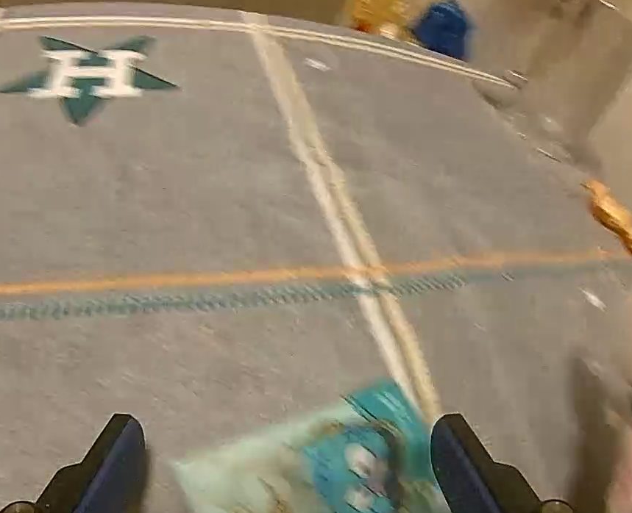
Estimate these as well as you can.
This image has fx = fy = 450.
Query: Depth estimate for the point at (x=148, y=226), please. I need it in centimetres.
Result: 17.4cm
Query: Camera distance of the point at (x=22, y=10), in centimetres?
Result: 26.7cm
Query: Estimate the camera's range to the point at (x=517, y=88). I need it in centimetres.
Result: 36.3cm
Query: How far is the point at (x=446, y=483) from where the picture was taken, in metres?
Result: 0.100m
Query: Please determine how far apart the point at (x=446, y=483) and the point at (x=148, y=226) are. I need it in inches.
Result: 5.6in
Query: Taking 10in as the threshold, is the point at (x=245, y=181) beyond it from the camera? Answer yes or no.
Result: no
